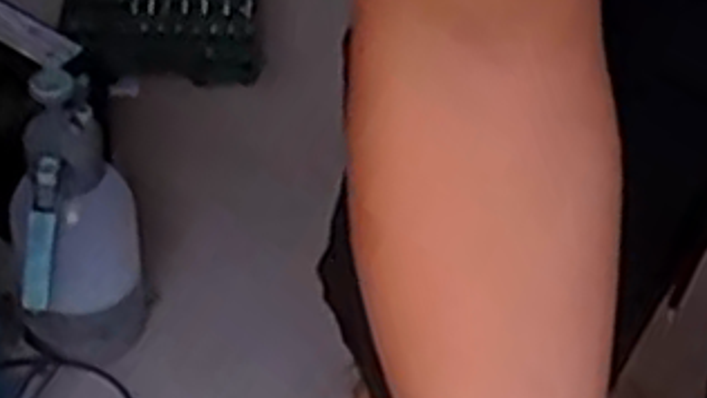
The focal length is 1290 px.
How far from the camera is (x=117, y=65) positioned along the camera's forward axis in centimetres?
158.5

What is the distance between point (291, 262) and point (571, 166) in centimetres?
92.7

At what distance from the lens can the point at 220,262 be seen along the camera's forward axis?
1381mm

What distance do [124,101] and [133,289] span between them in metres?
0.33

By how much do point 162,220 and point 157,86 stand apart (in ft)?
0.80

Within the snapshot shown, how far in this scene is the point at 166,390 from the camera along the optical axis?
49.81 inches

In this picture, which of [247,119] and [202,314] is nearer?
[202,314]

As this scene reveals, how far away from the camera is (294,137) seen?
1.49 meters

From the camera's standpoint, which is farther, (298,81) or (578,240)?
(298,81)

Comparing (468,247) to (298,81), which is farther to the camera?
(298,81)

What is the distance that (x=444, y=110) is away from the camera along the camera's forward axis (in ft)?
1.43

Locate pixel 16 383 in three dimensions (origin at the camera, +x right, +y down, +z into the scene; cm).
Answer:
(-32.5, 17.9, 123.7)

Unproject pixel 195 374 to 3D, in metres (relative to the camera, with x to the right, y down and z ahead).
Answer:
(-0.157, 0.174, 1.283)

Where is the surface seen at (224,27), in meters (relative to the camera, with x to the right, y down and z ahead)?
(-0.168, -0.224, 1.670)

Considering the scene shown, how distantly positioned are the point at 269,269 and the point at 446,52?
3.145ft

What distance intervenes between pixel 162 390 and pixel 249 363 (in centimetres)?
9.2

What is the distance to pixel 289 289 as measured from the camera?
1.36 meters

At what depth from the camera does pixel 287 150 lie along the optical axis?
4.840 ft

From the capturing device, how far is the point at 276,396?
1274 millimetres

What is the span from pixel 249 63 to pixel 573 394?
119.5 centimetres

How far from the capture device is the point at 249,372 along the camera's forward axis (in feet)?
4.23

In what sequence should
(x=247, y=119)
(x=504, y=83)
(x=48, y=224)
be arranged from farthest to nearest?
1. (x=247, y=119)
2. (x=48, y=224)
3. (x=504, y=83)

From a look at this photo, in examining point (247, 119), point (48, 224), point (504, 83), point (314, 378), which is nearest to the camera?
point (504, 83)
